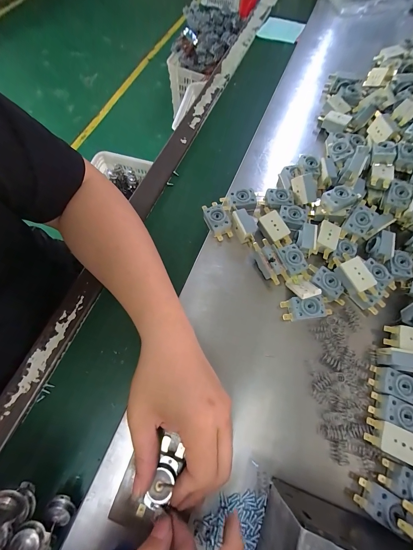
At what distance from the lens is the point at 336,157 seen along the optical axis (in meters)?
0.36

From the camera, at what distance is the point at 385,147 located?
34.0cm

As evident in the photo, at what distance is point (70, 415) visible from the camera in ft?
0.89

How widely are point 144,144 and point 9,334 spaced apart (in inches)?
64.34

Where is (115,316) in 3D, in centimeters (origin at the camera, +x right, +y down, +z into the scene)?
(-11.6, 5.3, 30.8)

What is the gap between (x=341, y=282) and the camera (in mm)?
290

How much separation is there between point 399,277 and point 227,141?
0.43 metres

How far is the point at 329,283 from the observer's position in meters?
0.29

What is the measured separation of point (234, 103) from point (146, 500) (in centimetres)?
62.9

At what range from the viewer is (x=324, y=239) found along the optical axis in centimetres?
31.1

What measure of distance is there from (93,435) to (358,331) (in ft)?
1.07

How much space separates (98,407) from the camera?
0.28 meters

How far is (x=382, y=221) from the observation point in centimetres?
32.1

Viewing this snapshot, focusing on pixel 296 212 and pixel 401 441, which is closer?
pixel 401 441

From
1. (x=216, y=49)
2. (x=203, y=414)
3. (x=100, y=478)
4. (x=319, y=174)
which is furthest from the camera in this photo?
(x=216, y=49)

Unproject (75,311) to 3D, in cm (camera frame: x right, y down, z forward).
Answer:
(-16.5, 4.6, 30.8)

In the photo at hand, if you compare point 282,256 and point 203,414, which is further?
point 282,256

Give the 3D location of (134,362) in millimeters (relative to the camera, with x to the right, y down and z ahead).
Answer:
(-86, 105, 293)

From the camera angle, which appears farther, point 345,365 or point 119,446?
point 345,365

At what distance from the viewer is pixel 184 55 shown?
1.25 m

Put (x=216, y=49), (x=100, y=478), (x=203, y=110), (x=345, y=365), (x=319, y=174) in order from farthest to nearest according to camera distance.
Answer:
(x=216, y=49)
(x=203, y=110)
(x=319, y=174)
(x=345, y=365)
(x=100, y=478)

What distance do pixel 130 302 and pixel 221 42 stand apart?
1.31 metres

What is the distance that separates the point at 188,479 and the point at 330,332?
0.21m
